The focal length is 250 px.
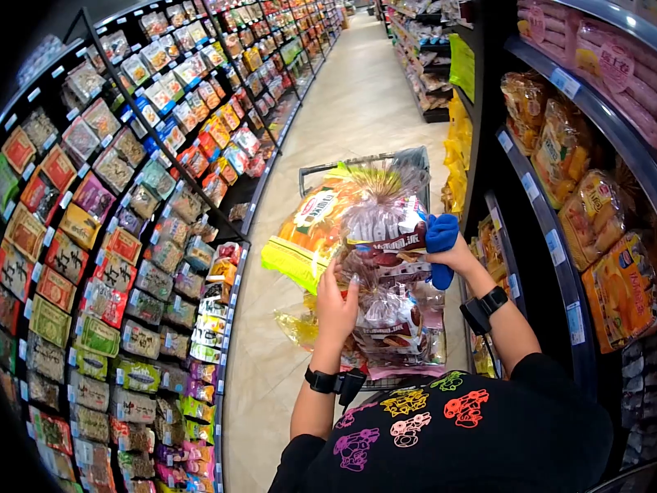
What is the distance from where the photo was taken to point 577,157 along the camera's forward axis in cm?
27.6

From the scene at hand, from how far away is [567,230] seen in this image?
0.333m

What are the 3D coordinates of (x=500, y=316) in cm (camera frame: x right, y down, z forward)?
(29.1, 12.2, 34.9)

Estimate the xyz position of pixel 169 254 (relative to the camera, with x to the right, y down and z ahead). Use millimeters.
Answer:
(-1013, 48, 1374)

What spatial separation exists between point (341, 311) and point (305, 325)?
0.643 feet

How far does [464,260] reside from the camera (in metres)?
0.410

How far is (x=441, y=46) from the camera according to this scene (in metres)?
1.598

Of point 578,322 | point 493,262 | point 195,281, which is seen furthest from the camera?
point 195,281

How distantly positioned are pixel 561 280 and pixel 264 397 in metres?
1.693

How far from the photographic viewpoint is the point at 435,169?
2058 millimetres

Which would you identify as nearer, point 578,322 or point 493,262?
point 578,322

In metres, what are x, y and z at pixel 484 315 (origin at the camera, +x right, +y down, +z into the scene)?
(0.267, 0.122, 0.368)

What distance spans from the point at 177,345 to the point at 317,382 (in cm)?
149.0

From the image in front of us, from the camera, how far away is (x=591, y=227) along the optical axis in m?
0.258

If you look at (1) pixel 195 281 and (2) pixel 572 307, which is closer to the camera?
(2) pixel 572 307

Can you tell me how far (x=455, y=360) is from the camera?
1.128 metres

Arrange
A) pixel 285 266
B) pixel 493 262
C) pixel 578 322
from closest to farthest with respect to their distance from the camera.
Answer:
1. pixel 578 322
2. pixel 285 266
3. pixel 493 262

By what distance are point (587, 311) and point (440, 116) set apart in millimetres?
2529

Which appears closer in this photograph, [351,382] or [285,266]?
[351,382]

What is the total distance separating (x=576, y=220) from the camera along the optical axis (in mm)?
300

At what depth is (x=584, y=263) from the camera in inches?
11.17

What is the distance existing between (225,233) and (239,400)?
50.04 inches

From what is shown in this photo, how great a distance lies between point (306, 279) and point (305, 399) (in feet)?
0.799
